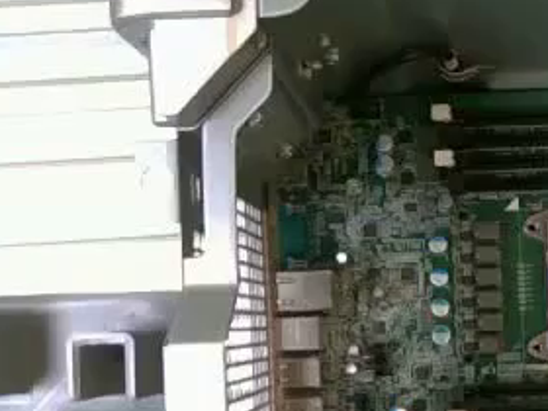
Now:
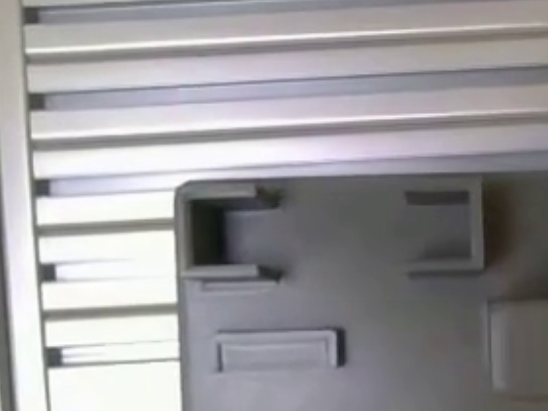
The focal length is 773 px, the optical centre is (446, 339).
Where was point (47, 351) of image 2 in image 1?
out of view
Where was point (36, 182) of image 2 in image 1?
out of view
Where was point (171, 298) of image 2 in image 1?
out of view
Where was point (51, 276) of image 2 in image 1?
out of view
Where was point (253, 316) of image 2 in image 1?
out of view
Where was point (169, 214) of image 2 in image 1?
out of view
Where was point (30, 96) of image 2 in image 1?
out of view
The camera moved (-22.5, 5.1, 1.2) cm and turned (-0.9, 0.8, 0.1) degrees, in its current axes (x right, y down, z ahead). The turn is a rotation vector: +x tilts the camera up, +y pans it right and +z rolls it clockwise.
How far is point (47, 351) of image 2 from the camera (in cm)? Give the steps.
Same point in image 1: out of view, so can't triangulate
Estimated depth ≈ 36.6 cm
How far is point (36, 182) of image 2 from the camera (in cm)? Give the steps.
Same point in image 1: out of view, so can't triangulate
Estimated depth ≈ 36.3 cm
